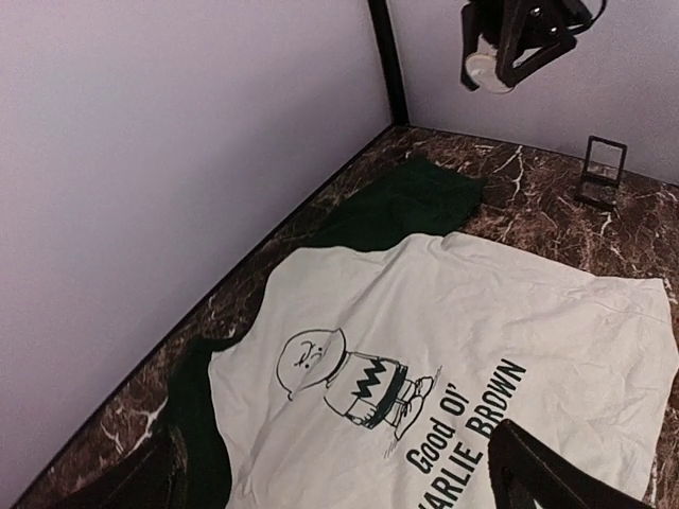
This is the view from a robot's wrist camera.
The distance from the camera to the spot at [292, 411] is 367 millimeters.
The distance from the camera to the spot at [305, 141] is 649 millimeters.
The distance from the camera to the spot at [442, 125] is 807 millimeters.
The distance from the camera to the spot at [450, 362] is 368 millimeters.
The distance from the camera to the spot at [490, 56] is 227 millimeters.
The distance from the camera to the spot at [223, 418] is 370 millimeters.
